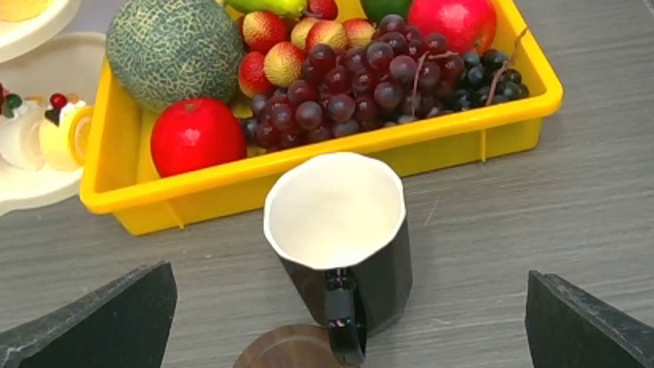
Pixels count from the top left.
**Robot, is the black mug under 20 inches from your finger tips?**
Yep

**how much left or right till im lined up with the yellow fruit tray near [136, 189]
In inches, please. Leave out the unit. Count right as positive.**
-6.4

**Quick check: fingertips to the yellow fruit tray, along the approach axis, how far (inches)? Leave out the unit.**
8.9

